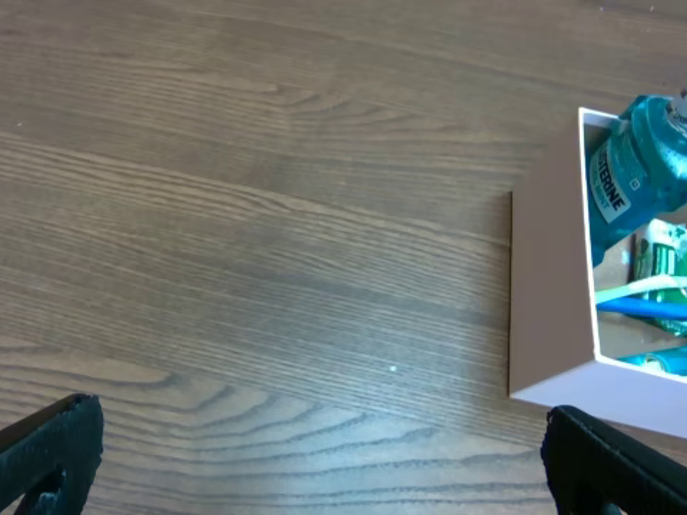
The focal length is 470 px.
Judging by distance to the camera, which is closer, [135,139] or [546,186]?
[546,186]

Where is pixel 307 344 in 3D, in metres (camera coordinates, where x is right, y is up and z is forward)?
(-0.026, -0.061, 0.329)

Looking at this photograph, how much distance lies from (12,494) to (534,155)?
18.09 inches

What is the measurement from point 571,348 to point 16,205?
398 millimetres

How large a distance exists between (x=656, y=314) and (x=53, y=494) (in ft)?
1.263

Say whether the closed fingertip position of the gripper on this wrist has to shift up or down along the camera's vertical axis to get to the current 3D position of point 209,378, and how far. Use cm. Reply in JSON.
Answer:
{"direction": "down", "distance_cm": 4.7}

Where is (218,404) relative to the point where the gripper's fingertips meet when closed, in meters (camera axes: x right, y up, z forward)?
(-0.077, -0.063, 0.207)

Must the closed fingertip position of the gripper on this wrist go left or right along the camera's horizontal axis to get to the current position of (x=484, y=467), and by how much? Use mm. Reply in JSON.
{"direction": "right", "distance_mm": 98}

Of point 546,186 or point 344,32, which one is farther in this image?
point 344,32

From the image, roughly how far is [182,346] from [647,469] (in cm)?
29.2

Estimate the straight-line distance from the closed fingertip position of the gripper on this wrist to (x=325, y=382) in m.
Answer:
0.230

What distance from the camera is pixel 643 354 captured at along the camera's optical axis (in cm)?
35.2

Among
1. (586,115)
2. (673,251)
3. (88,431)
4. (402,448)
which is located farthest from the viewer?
(673,251)

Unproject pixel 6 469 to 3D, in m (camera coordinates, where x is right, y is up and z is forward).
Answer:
(-0.050, -0.031, 0.066)

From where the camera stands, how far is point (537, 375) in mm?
299

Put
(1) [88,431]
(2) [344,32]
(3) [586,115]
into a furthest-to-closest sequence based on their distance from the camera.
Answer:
(2) [344,32] → (3) [586,115] → (1) [88,431]

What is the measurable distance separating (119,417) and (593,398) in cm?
30.0

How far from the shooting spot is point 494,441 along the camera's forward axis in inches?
12.52

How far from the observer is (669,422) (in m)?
0.309

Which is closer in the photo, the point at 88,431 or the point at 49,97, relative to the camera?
the point at 88,431

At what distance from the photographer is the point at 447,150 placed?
0.431 meters

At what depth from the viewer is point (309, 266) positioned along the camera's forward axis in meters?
0.357

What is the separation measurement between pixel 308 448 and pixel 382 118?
296 mm

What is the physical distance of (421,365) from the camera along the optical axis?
0.334 meters

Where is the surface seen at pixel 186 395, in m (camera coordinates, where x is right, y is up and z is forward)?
(-0.103, -0.091, 0.301)

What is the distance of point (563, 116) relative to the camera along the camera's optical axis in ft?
1.553

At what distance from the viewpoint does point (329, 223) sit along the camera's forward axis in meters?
0.377
